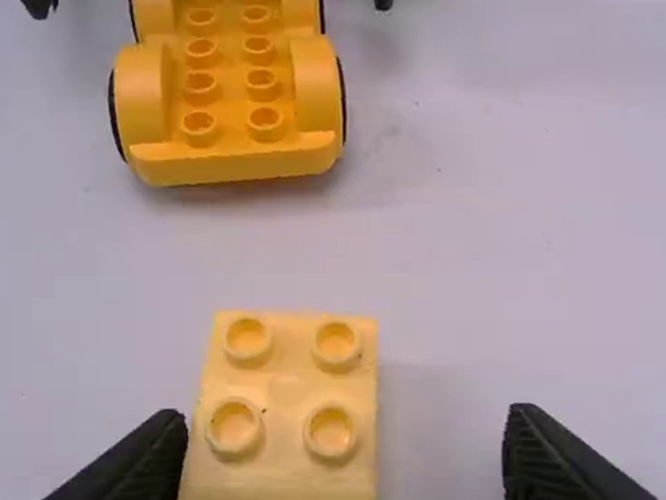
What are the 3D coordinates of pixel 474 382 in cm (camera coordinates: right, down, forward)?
(3.1, 2.9, 12.1)

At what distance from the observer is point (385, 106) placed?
6.97 inches

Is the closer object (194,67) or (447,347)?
(447,347)

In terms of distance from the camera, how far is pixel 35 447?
0.111m

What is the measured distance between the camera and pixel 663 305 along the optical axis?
134mm

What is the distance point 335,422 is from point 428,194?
82mm

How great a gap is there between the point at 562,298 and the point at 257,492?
8.9 cm

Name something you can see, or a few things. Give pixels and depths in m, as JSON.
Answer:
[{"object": "block", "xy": [287, 385], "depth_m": 0.094}]

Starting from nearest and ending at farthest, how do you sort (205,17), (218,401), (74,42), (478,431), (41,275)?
(218,401) < (478,431) < (41,275) < (205,17) < (74,42)

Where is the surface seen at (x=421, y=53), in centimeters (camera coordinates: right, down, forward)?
(3.2, -7.1, 19.5)

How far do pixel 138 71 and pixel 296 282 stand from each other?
0.064m

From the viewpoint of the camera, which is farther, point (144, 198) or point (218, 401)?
point (144, 198)

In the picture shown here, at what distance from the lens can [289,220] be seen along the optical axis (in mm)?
147

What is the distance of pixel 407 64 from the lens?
0.191 m

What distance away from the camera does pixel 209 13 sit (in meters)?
0.157

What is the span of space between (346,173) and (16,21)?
14.2 cm

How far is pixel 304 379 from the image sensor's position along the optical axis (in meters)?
0.094

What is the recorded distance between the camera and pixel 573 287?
0.137m
